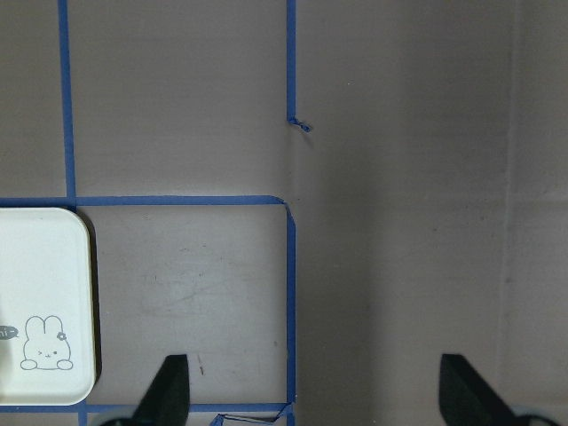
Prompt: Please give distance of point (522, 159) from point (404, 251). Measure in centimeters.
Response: 16.4 centimeters

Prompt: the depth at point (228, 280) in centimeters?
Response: 46.1 centimeters

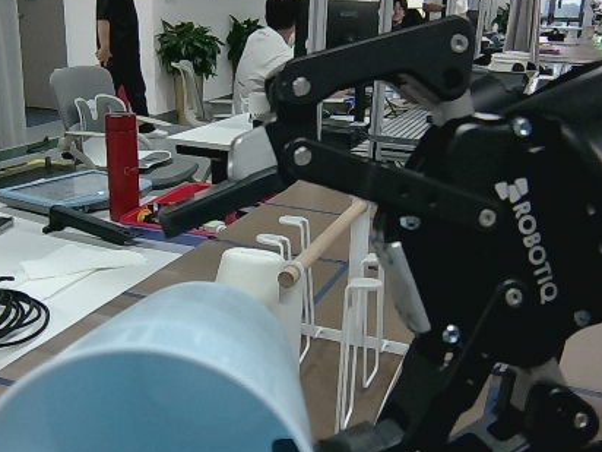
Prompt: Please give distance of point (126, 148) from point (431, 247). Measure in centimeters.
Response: 121.4 centimeters

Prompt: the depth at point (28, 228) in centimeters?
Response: 132.9 centimeters

